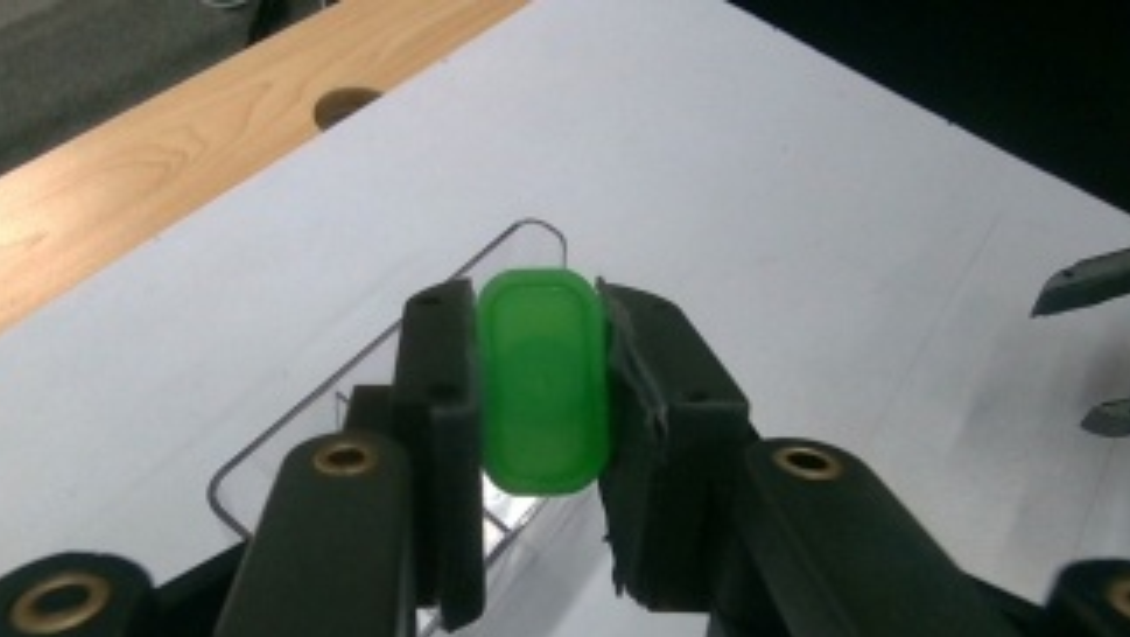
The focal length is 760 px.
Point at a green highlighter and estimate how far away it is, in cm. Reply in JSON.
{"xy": [540, 320], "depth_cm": 10.4}
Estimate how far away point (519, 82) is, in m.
0.426
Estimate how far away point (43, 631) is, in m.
0.060
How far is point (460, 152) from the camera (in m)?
0.389
